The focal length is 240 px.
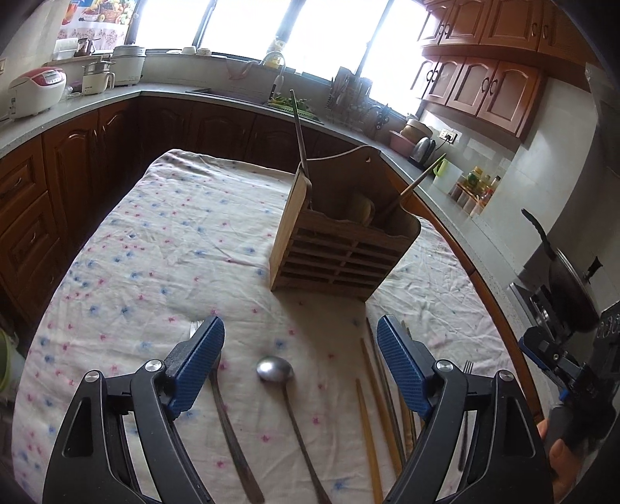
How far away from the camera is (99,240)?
235 millimetres

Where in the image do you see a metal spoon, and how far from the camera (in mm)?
(275, 370), 206 mm

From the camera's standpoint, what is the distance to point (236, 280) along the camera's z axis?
0.276m

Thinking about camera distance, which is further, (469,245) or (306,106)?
(306,106)

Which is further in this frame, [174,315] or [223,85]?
[223,85]

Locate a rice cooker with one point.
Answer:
(37,91)

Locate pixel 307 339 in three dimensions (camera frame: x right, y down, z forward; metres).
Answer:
(0.011, 0.092, 0.251)

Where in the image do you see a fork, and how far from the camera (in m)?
(226, 428), 0.154 m

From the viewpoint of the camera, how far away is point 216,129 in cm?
109.2

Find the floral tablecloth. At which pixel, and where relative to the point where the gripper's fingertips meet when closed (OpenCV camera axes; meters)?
(163, 248), offset (-0.171, -0.042, 0.139)

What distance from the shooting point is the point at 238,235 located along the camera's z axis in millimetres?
340

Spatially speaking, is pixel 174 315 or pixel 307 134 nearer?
pixel 174 315

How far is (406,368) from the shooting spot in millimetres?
81

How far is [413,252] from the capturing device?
1.639 feet

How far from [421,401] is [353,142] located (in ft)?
4.333

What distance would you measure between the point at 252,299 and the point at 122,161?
1.339 metres

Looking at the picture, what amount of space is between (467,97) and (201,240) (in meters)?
1.450

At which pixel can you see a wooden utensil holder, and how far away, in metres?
[333, 248], 0.255 metres

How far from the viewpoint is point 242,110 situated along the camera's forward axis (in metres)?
1.036

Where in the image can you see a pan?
(570,287)

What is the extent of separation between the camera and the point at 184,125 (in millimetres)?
1049

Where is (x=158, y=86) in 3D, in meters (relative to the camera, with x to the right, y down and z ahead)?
(-0.904, -1.087, 1.060)

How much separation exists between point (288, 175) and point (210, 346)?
485mm
